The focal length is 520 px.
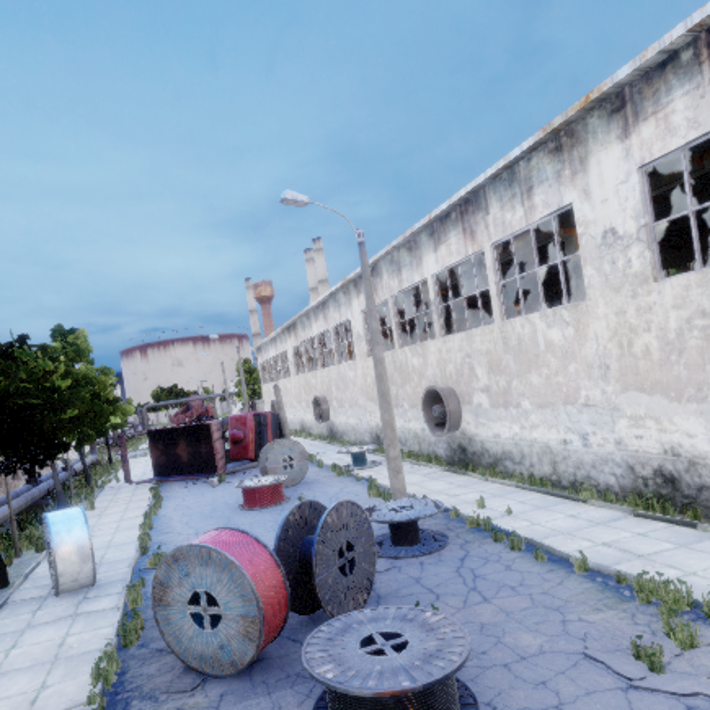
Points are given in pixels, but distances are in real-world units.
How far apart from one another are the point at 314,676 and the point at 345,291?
89.3 ft

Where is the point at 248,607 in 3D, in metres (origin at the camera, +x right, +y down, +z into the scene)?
(-1.56, 3.72, 7.26)

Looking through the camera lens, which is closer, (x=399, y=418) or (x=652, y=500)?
(x=652, y=500)

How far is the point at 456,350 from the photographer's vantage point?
2108 centimetres

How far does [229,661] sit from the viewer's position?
741cm

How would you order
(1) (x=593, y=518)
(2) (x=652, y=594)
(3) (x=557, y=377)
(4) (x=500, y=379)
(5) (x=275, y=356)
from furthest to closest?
(5) (x=275, y=356), (4) (x=500, y=379), (3) (x=557, y=377), (1) (x=593, y=518), (2) (x=652, y=594)

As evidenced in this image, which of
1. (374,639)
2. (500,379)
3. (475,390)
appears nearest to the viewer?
(374,639)

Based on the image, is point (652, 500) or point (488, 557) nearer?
point (488, 557)

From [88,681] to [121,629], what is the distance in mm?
1443

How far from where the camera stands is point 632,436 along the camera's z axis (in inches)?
545

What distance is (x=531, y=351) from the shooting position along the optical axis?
17.0 m

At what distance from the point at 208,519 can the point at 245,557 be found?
450 inches

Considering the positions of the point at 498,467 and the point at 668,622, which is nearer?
the point at 668,622

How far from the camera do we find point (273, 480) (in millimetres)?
19439

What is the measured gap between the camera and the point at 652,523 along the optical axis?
12434 mm

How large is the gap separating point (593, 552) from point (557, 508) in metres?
3.47

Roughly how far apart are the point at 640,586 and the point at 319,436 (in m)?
33.9

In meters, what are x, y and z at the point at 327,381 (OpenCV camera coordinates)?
(-2.14, 2.00, 37.71)

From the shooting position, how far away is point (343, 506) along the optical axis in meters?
9.33

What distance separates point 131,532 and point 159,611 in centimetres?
1100

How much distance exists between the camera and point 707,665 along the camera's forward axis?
6780 millimetres

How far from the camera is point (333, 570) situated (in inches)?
346

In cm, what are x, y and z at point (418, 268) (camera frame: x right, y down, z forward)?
(260, -361, 2315)
